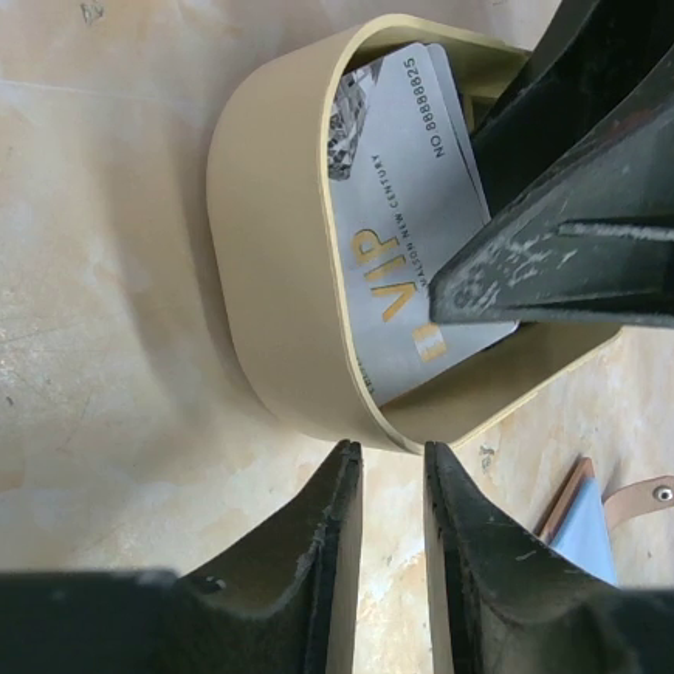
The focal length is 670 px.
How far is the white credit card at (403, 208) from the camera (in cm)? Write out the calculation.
True span ~ 8.2 cm
Opposite edges: (368, 65), (443, 369)
Apparent span = sqrt((443 - 368)**2 + (369 - 65)**2) = 313 px
Distance = focal length * true span / apparent span = 670 * 8.2 / 313 = 17.6 cm
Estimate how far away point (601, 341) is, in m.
0.215
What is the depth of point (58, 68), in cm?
12.9
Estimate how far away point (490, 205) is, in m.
0.189
